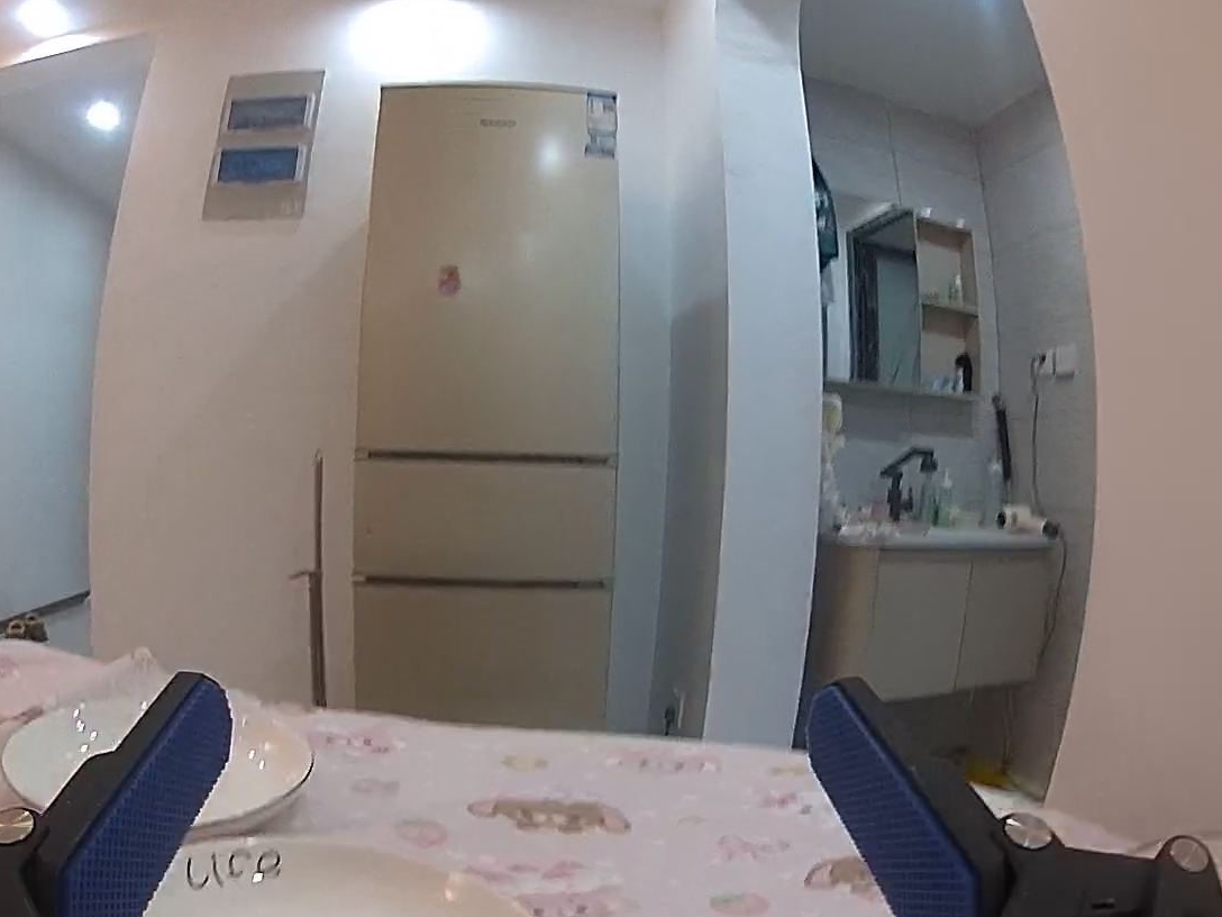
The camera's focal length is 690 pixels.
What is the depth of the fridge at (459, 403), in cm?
136.4
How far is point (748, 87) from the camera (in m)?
1.424
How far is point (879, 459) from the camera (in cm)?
189.6
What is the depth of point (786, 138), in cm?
143.0
